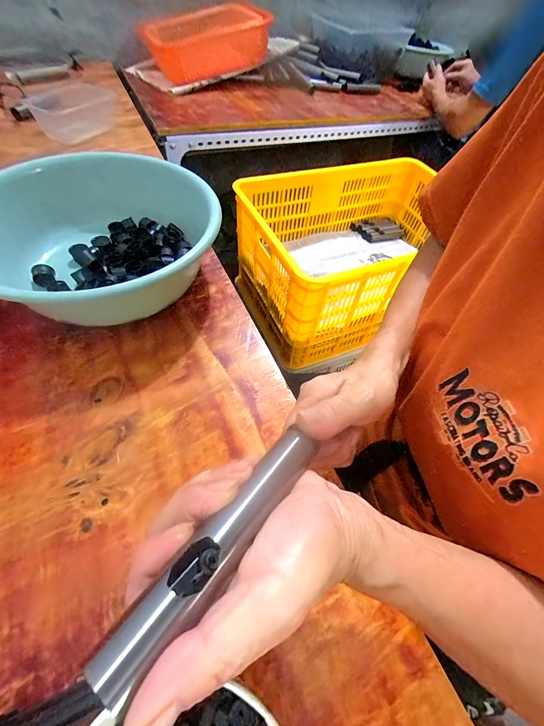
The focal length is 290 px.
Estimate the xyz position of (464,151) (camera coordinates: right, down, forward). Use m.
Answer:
(0.188, -0.206, 0.285)

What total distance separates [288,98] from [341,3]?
443mm

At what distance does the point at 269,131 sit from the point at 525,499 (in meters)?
0.99

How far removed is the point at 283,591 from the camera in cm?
11.7

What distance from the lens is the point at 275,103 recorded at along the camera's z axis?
0.90m

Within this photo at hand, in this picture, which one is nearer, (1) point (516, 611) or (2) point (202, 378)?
(1) point (516, 611)

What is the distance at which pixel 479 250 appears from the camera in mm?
224

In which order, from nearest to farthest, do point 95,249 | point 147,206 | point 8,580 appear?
point 8,580 → point 95,249 → point 147,206

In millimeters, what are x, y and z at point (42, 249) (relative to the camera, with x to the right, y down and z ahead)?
(-329, -163, 419)

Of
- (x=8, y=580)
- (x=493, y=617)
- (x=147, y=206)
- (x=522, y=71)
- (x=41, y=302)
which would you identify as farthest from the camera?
(x=522, y=71)

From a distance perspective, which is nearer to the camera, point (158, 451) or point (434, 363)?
point (434, 363)

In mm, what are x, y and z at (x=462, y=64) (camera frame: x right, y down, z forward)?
(627, -978, 958)

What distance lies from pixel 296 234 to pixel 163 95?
0.59 meters

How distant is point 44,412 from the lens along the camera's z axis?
0.31 metres

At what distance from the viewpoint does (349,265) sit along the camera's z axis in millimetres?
889

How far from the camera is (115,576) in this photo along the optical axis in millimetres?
239

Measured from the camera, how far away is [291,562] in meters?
0.12

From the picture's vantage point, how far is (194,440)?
0.999 feet

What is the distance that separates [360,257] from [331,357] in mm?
341

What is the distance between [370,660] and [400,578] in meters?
0.14

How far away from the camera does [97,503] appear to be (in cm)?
26.6

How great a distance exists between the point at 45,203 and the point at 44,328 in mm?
197

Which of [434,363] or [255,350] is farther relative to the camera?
[255,350]
